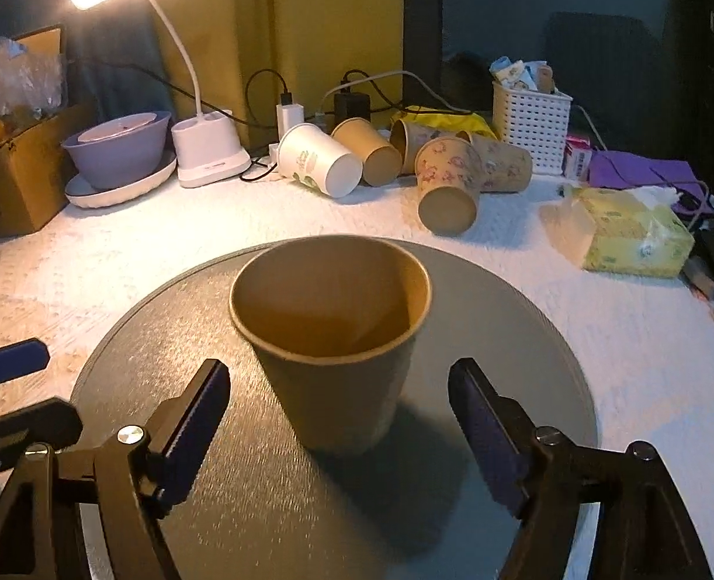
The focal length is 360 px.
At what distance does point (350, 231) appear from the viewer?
12.93 inches

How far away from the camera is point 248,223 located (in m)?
0.341

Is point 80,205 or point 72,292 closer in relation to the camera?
point 72,292

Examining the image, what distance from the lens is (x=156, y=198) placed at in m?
0.394

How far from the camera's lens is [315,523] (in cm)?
13.1

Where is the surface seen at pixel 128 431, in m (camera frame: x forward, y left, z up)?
(0.070, 0.054, -0.035)

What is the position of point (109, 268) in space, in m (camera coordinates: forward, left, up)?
(0.278, 0.230, 0.017)

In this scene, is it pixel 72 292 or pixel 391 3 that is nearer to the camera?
pixel 72 292

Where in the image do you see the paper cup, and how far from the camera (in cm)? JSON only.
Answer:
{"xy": [338, 346], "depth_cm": 17.6}

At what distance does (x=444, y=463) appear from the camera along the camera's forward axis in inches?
5.98

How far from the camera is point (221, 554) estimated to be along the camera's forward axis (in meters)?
0.115

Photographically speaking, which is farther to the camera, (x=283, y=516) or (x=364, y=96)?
(x=364, y=96)

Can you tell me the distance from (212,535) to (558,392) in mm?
192

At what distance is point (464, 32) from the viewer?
45.3 cm

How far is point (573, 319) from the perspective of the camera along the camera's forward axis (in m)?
0.225

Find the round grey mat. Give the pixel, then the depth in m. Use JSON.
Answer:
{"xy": [531, 328], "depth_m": 0.218}

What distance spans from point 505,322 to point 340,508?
154 mm

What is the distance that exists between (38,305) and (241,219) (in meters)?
0.225

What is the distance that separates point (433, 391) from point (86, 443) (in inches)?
7.84
